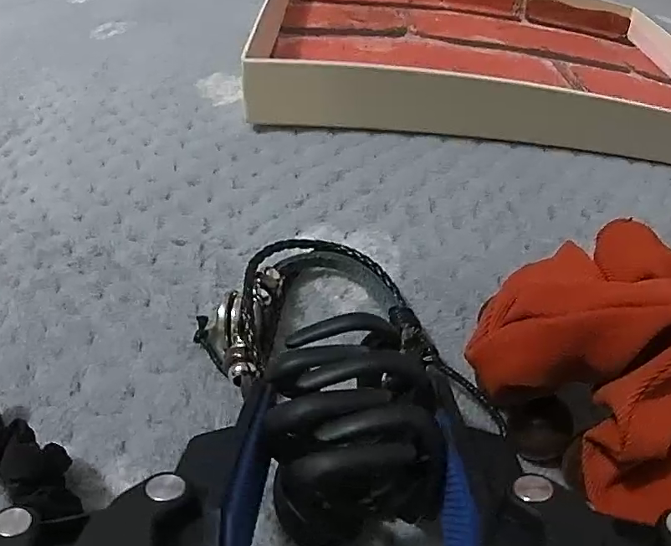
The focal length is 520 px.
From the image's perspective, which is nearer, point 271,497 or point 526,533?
point 526,533

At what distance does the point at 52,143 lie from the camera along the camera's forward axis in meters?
0.23

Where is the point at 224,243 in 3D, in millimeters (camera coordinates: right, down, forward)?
(-41, -11, 188)

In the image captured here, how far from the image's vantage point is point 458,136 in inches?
9.75

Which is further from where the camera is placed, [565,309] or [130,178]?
[130,178]

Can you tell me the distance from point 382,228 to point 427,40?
205 millimetres

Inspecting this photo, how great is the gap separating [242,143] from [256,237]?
66 millimetres

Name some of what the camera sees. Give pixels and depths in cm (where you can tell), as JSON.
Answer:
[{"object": "orange scrunchie", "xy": [666, 368], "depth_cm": 8.9}, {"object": "dark braided bracelet", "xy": [315, 276]}, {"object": "brick-patterned tray", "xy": [482, 50], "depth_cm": 32.9}]

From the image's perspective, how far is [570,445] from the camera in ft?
0.41

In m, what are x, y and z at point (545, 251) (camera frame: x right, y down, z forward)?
(0.084, -0.008, 0.194)

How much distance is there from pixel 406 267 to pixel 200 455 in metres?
0.11

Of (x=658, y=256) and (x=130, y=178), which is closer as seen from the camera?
(x=658, y=256)

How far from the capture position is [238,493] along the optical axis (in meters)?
0.08

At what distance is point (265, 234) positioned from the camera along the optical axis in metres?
0.19

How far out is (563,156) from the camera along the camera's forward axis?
0.24 m

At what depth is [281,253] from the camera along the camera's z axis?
0.19 m

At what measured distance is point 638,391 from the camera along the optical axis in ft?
0.30

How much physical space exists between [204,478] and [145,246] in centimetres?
12.1
